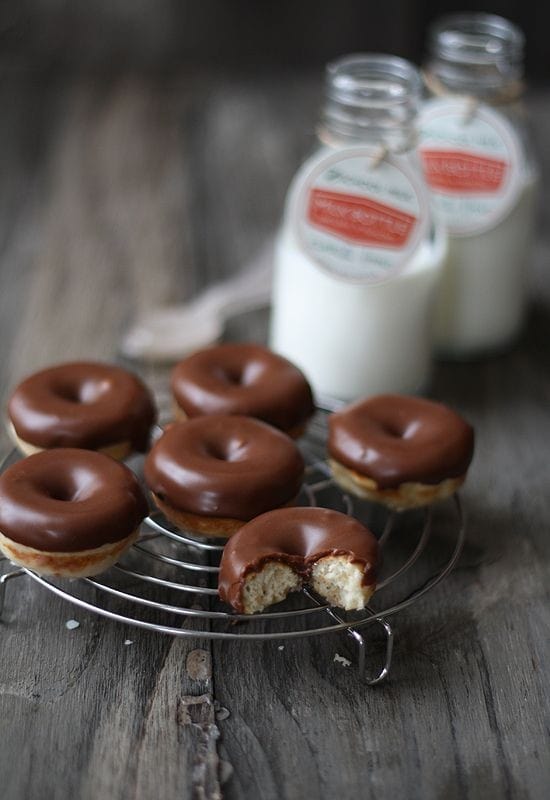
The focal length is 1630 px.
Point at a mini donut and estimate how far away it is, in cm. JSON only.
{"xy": [222, 472], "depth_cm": 55.3}
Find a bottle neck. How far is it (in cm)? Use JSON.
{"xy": [370, 102], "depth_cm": 64.6}
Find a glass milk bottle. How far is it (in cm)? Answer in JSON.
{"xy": [360, 240], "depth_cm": 65.5}
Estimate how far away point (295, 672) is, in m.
0.54
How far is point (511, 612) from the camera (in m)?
0.58
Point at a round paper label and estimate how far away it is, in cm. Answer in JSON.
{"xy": [361, 214], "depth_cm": 65.4}
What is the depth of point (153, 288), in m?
0.79
